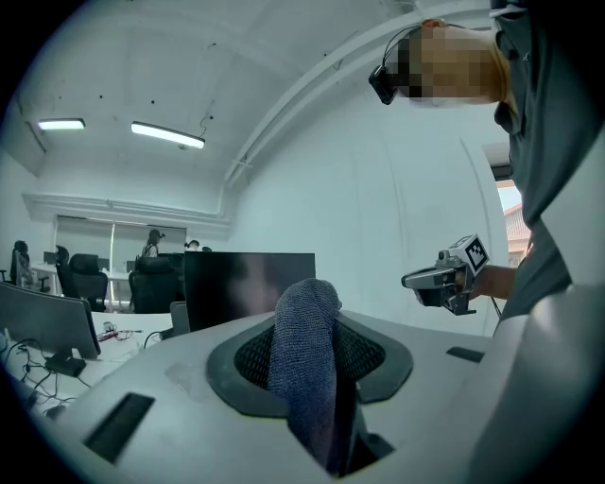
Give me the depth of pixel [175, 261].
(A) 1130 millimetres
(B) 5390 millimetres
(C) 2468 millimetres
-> (A)
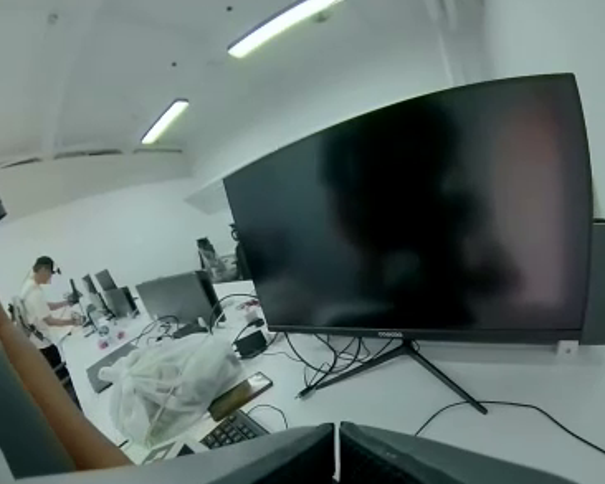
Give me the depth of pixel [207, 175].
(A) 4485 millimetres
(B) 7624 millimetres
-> (A)
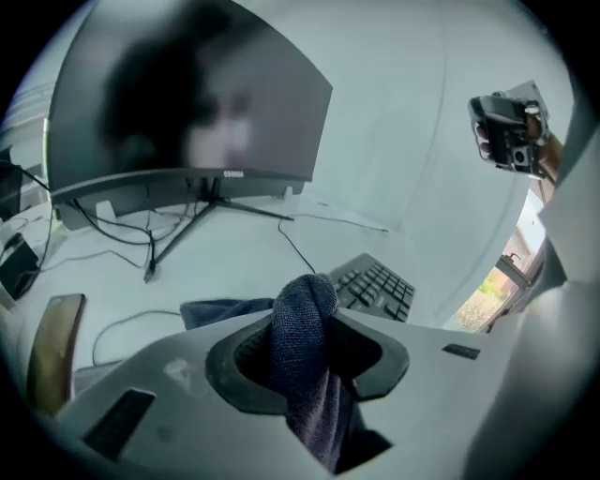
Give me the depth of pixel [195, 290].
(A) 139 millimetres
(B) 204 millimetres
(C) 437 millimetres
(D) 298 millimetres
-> (A)
